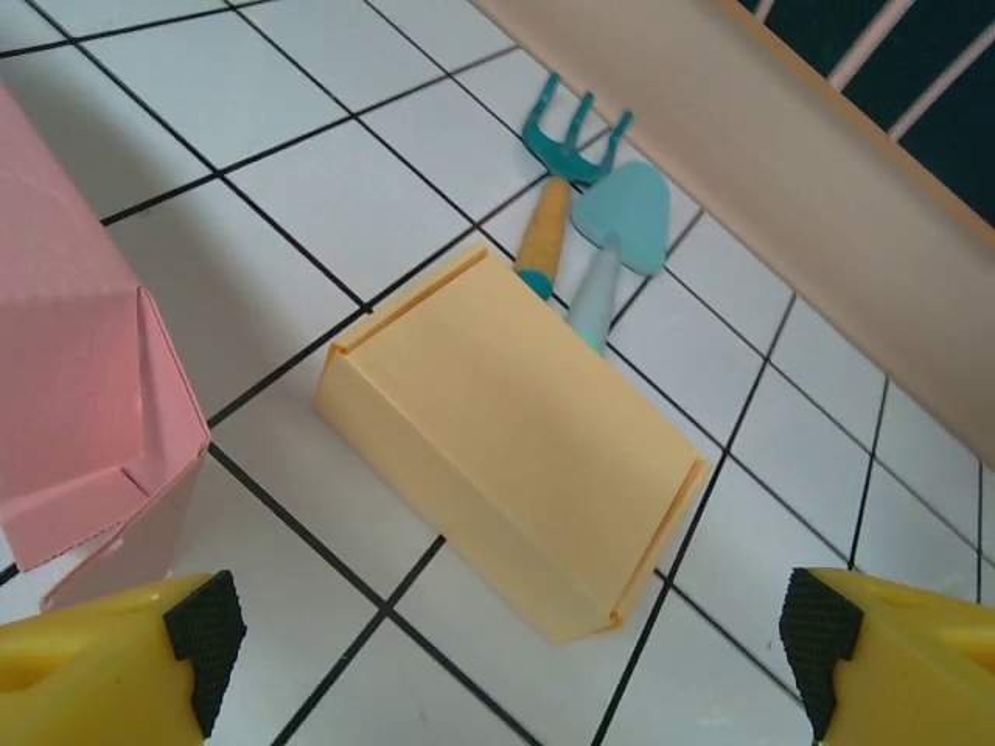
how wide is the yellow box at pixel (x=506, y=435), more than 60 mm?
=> yes
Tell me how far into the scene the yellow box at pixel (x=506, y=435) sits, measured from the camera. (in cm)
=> 24.7 cm
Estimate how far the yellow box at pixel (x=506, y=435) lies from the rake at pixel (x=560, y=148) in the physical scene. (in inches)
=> 10.5 in
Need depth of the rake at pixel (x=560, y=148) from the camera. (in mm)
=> 434 mm
